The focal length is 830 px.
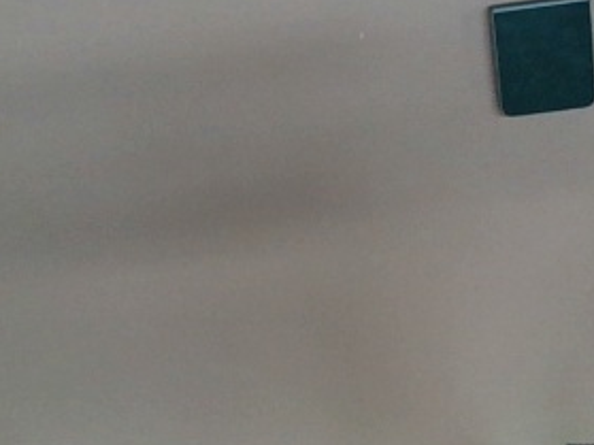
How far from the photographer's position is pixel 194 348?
2.376 ft

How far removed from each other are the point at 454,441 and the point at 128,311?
30.4 centimetres

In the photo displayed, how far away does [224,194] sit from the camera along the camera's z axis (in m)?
0.668

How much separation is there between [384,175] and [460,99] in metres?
0.085

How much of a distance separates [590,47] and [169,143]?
0.330 meters

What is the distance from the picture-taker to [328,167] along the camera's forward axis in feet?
2.129

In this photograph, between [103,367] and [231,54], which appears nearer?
[231,54]

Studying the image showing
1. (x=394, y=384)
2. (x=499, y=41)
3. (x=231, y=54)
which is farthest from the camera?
(x=394, y=384)

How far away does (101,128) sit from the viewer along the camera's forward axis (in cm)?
65.9

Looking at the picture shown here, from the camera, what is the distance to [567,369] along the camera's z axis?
692mm

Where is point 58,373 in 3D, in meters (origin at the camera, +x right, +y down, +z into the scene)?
(-0.206, 0.130, 0.750)

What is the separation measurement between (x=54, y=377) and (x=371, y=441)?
283 mm

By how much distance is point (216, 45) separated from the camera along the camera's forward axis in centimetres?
62.3

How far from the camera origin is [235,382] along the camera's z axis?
73.3 cm

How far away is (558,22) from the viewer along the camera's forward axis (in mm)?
576

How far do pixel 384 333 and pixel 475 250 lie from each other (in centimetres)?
10.7

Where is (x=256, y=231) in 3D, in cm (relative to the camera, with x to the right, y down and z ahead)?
(-3.1, 0.6, 67.7)

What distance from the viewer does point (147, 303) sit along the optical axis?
0.713 meters

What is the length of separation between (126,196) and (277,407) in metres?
0.226

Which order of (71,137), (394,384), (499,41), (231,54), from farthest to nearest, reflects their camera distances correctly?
1. (394,384)
2. (71,137)
3. (231,54)
4. (499,41)

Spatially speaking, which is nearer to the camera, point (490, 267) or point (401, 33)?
point (401, 33)

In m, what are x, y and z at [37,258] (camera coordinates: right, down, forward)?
(-0.213, 0.029, 0.709)
